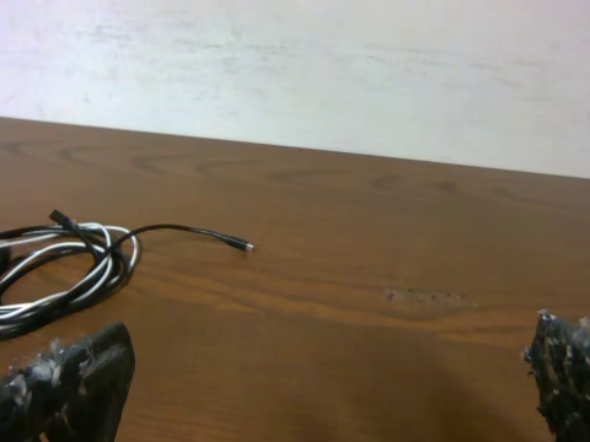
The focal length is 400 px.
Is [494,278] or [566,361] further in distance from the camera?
[494,278]

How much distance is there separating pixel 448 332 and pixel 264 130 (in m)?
0.40

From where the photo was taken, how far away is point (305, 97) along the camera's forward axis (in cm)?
56.2

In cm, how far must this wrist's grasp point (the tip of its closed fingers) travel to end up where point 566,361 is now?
5.2

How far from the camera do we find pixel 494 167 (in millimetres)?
567

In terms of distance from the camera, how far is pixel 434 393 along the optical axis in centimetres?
26.6

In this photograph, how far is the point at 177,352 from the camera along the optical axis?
0.967ft

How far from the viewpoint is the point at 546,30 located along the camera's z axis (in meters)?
0.47

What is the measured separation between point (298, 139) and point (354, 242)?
0.795 feet

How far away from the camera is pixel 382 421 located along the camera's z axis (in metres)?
0.25

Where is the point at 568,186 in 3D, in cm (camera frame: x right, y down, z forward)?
(38.5, -4.9, 53.1)

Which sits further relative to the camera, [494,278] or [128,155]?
[128,155]

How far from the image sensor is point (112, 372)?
89mm

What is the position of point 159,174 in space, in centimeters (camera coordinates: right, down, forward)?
(-17.4, -6.0, 52.9)

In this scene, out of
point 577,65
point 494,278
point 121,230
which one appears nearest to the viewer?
point 494,278

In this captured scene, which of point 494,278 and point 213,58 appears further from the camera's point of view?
point 213,58

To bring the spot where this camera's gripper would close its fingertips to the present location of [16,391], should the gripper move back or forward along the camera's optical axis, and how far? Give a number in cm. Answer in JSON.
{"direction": "back", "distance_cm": 2.6}

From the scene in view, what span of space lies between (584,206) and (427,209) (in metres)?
0.21

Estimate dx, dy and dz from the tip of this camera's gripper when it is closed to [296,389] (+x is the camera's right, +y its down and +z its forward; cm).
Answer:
(-0.5, 8.0, 17.6)

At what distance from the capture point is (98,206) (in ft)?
1.51

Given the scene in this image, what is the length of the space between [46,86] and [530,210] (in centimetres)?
72.0

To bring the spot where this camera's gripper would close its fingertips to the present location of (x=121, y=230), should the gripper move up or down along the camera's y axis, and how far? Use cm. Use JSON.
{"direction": "up", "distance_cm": 2.5}

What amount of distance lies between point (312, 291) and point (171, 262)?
0.14 m

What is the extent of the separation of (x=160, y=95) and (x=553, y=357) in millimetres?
620

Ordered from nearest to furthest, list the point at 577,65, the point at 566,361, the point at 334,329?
1. the point at 566,361
2. the point at 334,329
3. the point at 577,65

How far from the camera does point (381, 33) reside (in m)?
0.50

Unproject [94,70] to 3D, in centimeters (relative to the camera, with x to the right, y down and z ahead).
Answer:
(-29.5, -22.2, 60.6)
